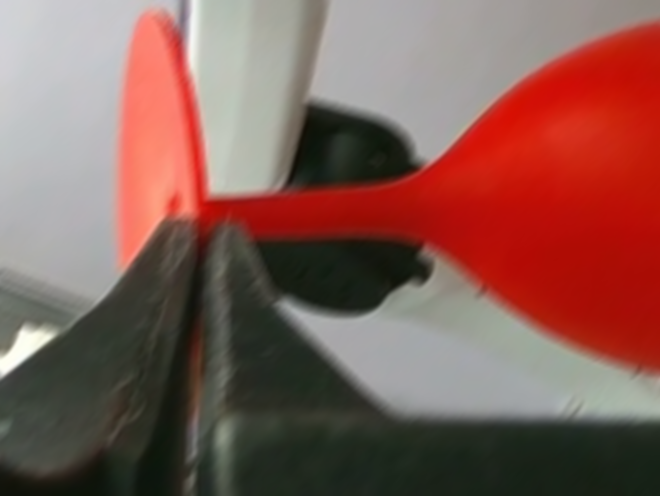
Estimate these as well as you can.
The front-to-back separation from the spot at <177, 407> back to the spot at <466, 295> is 46.6 cm.
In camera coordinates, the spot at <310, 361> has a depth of 9.3 cm.
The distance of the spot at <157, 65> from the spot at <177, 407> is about 9.7 cm.
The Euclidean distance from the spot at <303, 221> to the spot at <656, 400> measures 50.1 cm.
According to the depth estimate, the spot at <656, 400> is 62.0 cm from the camera.
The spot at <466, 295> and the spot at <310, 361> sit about 46.1 cm from each other.
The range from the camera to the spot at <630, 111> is 16.4 cm.
